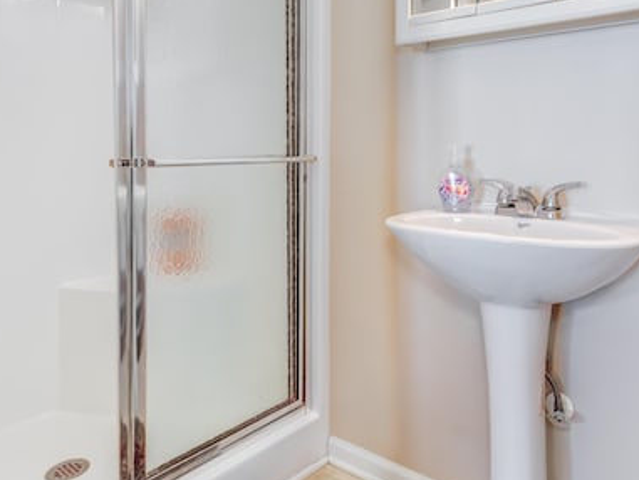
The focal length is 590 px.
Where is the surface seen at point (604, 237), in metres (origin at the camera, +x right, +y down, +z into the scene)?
(0.60, -0.01, 1.22)

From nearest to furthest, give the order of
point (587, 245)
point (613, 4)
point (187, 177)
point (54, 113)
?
point (587, 245), point (613, 4), point (187, 177), point (54, 113)

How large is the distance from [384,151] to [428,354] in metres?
0.63

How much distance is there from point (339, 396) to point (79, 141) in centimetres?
137

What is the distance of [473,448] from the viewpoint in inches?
65.3

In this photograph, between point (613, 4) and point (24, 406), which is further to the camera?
point (24, 406)

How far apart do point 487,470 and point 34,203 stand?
180 centimetres

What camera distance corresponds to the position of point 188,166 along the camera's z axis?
1586mm

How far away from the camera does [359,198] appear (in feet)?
6.15

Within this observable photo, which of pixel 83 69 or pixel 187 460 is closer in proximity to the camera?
pixel 187 460

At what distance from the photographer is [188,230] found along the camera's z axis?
1615 millimetres

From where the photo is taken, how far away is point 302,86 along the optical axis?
186cm

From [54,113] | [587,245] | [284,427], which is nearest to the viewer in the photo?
[587,245]

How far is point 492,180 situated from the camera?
5.14ft

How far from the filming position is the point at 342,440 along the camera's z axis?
78.5 inches

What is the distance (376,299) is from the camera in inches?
74.0

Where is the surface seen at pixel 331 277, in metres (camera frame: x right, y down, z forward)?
(0.04, 0.13, 1.96)

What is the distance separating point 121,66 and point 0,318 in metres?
1.20

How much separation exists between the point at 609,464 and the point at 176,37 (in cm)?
150

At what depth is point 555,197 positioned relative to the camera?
1426 millimetres

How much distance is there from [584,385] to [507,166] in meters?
0.59

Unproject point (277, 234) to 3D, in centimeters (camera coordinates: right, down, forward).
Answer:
(-13, -2, 186)

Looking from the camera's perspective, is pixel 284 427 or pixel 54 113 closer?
pixel 284 427
